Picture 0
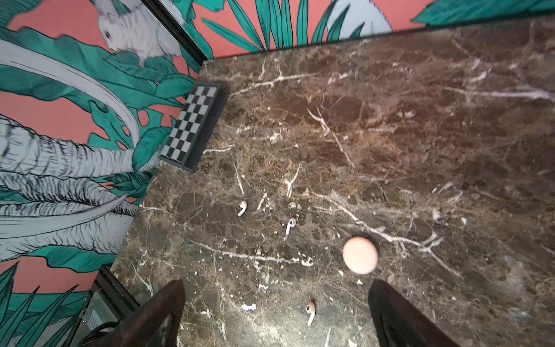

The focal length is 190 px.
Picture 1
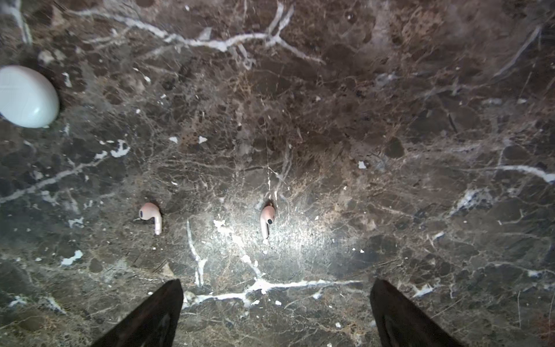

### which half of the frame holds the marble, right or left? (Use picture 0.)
right

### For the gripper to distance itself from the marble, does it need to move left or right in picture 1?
left

